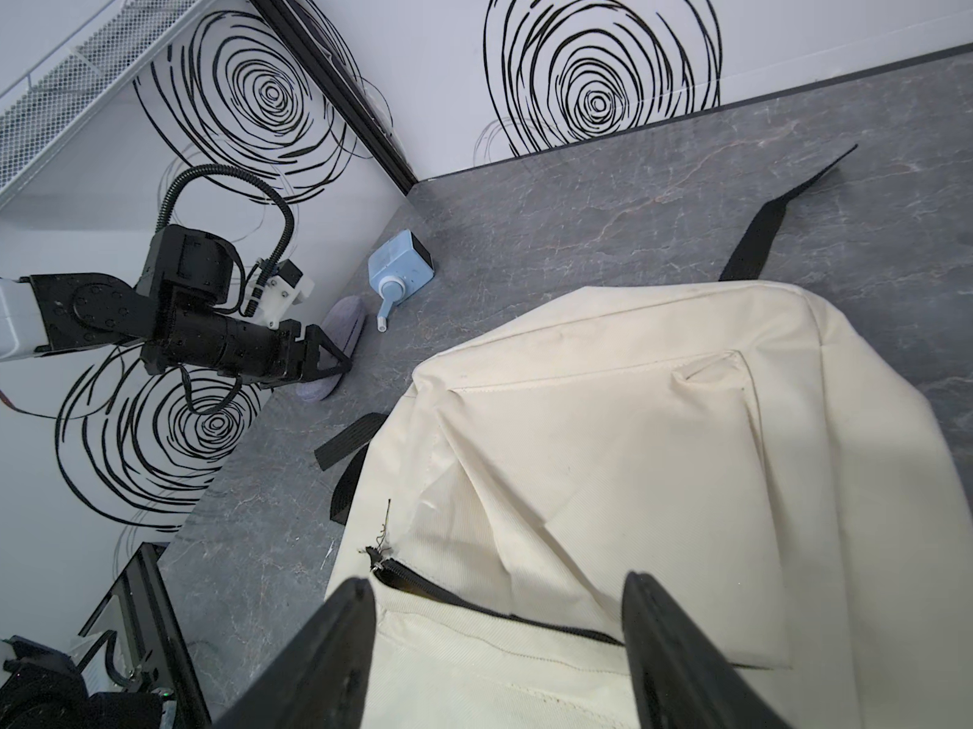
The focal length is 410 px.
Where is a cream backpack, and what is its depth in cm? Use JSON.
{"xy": [653, 410], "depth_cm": 24.5}
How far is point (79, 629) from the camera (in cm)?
57.3
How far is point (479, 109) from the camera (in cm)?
64.3
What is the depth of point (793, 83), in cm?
41.8
